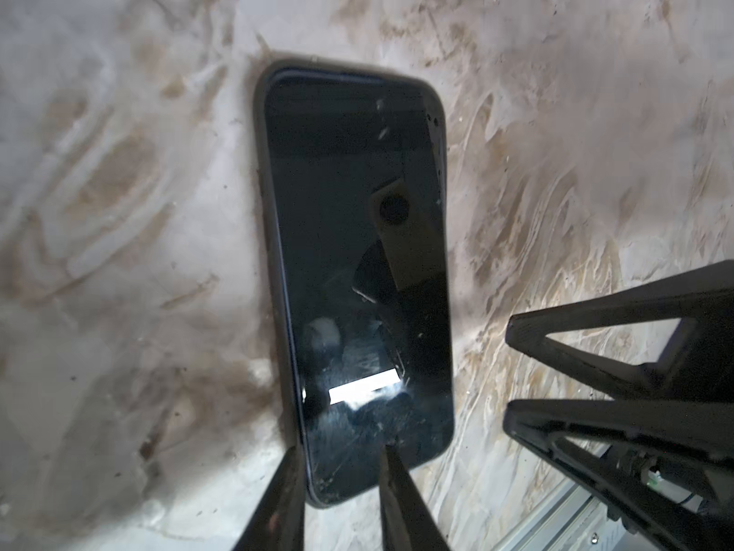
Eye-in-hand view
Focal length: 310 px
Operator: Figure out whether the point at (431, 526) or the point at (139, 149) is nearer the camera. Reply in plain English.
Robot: Pretty sure it's the point at (431, 526).
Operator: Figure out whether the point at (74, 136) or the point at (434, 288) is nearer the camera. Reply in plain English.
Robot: Pretty sure it's the point at (74, 136).
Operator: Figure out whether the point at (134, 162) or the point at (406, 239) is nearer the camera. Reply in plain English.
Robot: Pretty sure it's the point at (134, 162).
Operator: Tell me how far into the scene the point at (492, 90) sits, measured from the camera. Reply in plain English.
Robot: It's 7 inches away.
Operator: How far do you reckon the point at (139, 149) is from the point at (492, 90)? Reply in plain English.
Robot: About 6 inches, straight-line.
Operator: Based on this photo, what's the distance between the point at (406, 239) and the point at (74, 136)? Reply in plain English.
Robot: roughly 4 inches
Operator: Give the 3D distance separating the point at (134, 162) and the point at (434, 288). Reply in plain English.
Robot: Estimated: 5 inches.
